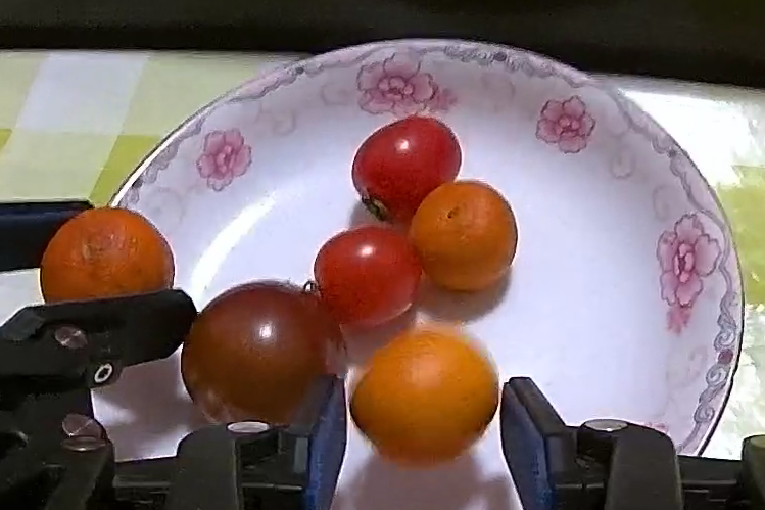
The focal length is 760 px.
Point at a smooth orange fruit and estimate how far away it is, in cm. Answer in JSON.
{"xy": [424, 396], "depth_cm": 14.0}
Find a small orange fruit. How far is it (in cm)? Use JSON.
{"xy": [106, 253], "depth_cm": 17.0}
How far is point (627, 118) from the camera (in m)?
0.222
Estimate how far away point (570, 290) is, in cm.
21.5
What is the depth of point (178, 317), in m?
0.176
